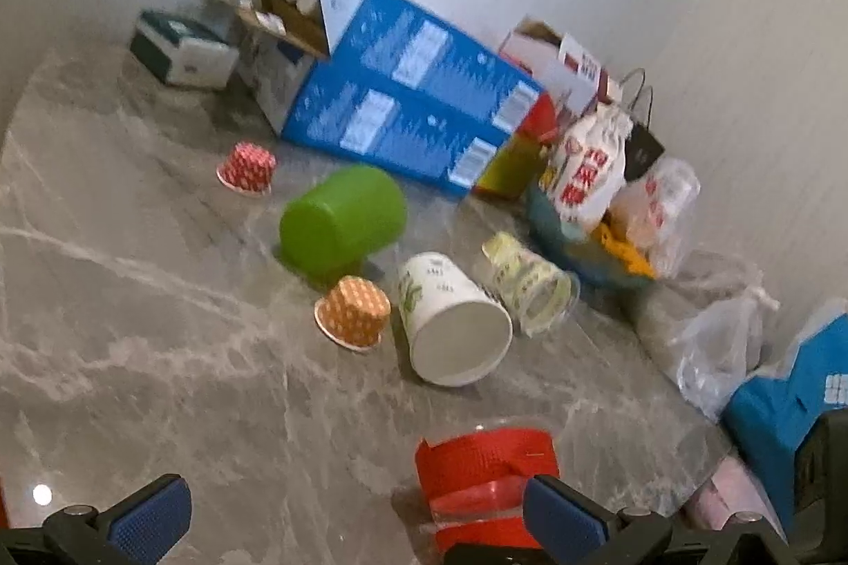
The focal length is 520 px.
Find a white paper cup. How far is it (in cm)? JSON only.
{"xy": [457, 330], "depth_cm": 32.8}
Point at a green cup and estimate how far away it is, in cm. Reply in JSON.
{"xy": [350, 215], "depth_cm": 35.1}
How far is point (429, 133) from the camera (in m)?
0.608
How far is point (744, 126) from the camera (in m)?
0.791
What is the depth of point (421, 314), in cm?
32.7
